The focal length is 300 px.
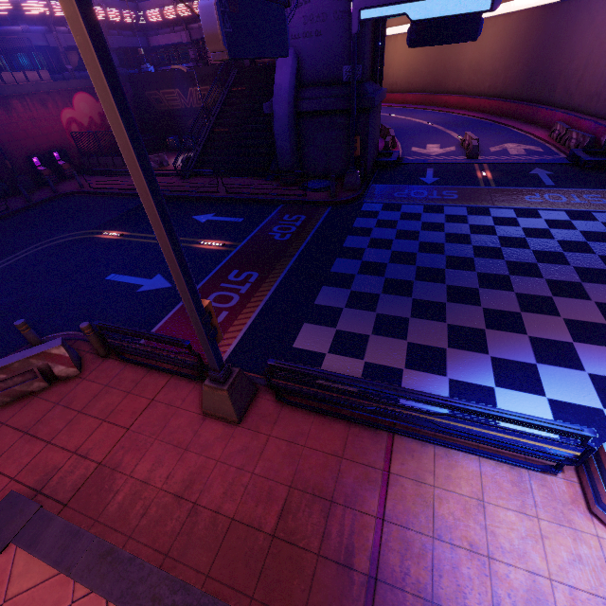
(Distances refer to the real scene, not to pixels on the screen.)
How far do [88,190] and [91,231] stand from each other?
7.61 m

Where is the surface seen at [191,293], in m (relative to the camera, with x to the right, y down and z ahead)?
(-1.68, -0.15, 4.57)

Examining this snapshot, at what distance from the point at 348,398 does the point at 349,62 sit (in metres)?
16.2

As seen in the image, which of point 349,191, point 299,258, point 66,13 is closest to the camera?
point 66,13

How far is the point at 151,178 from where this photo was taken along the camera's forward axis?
3.60 meters

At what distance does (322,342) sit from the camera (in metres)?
7.79

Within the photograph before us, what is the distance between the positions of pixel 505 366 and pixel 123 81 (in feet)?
118

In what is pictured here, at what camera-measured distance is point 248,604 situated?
3.94 m

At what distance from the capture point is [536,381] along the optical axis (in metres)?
6.39

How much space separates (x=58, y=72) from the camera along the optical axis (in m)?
23.1

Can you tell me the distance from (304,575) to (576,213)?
15.5 m

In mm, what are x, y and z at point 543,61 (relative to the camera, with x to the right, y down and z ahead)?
(19508, -19662, 24625)

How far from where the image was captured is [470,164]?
18547 millimetres

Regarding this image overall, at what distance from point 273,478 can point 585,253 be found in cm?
1187

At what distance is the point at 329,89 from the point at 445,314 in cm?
1376

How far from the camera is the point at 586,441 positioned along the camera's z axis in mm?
4160

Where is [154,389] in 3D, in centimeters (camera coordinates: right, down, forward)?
(-333, 194, 680)

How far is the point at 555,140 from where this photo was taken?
67.5 feet

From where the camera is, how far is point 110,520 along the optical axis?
4.83 metres

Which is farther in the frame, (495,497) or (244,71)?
(244,71)

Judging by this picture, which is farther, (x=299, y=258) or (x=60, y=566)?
(x=299, y=258)

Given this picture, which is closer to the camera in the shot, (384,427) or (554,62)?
(384,427)

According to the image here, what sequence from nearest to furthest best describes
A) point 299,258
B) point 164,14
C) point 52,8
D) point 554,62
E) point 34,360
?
point 34,360 < point 299,258 < point 52,8 < point 554,62 < point 164,14
